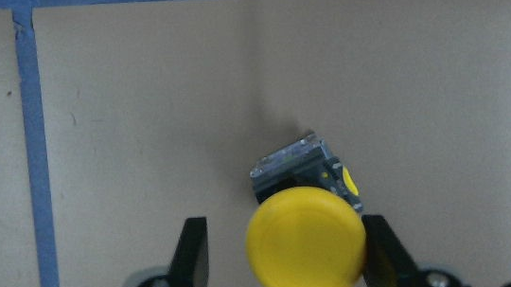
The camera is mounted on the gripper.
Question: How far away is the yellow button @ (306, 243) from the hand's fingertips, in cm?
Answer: 1.4 centimeters

